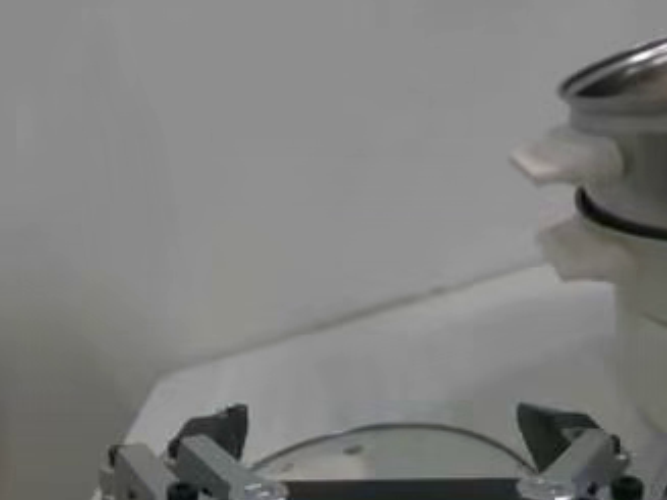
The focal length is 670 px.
Question: Farther one, the spot at pixel (x=625, y=80) or the spot at pixel (x=196, y=39)?
Answer: spot at pixel (x=196, y=39)

Question: Farther one, the spot at pixel (x=96, y=464) or the spot at pixel (x=433, y=411)?
Answer: spot at pixel (x=96, y=464)

Question: Farther one, the spot at pixel (x=343, y=447) or the spot at pixel (x=115, y=313)?
Answer: spot at pixel (x=115, y=313)

Question: What's the straight distance from the spot at pixel (x=343, y=447) over to the spot at pixel (x=115, y=313)? (in mm) Just the number.
Answer: 367

